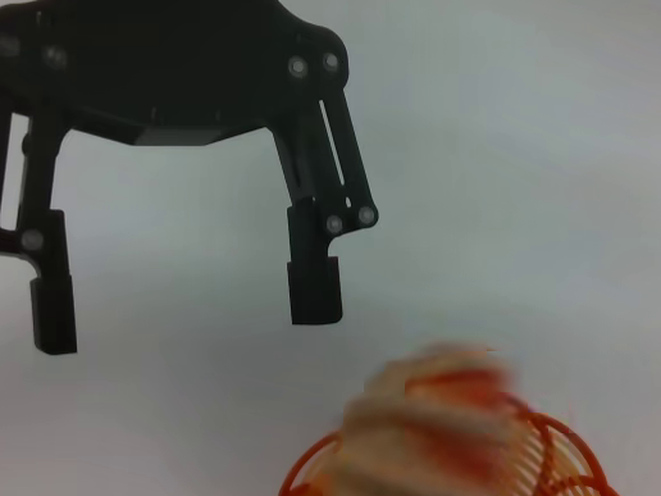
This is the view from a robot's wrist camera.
Prompt: What distance separates the point at 173,177 from the camera? Tell me briefly.
Response: That's 372 mm.

Prompt: Say the depth of the point at 529,145. Tell me briefly.
Response: Roughly 420 mm.

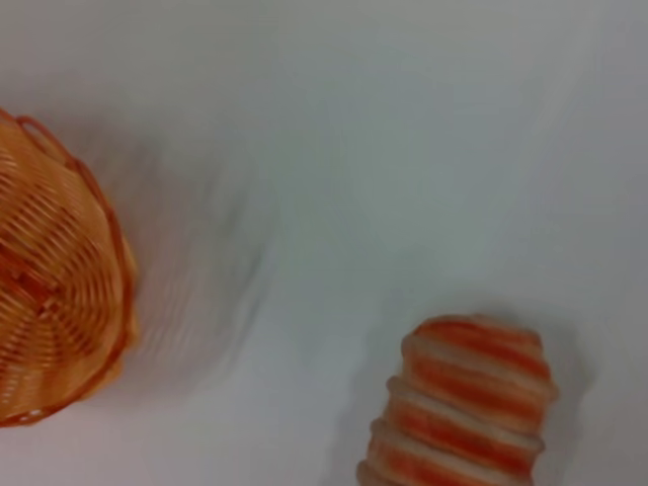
Prompt: What distance separates the point at 620,409 from the camera? Tell me briefly.
Response: That's 250 mm.

Prompt: Say the depth of the point at 73,378. Tell me briefly.
Response: Roughly 278 mm.

